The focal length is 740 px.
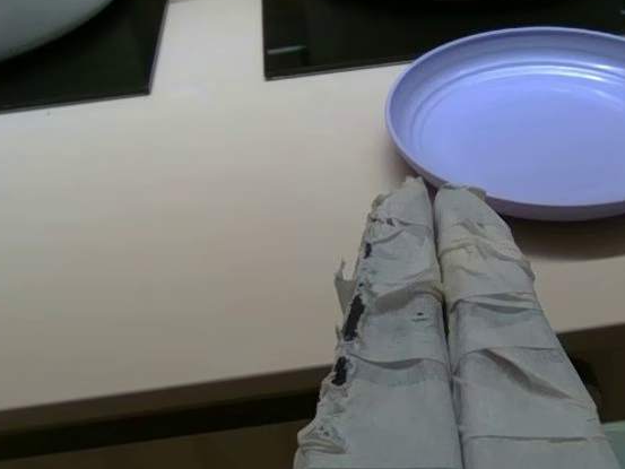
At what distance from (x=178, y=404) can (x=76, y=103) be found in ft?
0.965

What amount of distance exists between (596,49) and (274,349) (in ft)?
1.019

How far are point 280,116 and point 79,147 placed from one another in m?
0.138

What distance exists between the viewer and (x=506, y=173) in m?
0.415

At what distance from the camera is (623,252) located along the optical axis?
1.207 ft

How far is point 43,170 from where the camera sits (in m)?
0.495

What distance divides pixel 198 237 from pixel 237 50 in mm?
225

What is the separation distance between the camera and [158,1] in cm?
67.7

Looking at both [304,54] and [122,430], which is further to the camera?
[304,54]

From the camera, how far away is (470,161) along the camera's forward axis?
427 mm

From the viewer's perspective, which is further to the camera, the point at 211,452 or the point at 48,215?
the point at 48,215

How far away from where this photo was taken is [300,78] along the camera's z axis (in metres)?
0.544

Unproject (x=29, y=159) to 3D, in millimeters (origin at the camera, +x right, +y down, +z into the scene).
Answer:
(-189, -50, 506)

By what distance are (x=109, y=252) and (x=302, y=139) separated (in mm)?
145

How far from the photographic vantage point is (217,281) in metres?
0.392

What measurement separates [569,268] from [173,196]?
0.237 m

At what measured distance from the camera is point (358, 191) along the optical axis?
43.3 centimetres

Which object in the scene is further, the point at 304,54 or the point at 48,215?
the point at 304,54

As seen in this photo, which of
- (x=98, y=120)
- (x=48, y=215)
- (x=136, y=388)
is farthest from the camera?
(x=98, y=120)

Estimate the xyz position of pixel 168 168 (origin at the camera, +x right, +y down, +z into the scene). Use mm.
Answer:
(-91, -41, 476)

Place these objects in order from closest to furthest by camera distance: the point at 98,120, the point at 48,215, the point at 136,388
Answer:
the point at 136,388, the point at 48,215, the point at 98,120

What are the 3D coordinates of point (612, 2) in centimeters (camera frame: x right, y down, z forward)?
(24.5, -19.0, 58.2)

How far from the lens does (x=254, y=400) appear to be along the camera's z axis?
1.144 feet
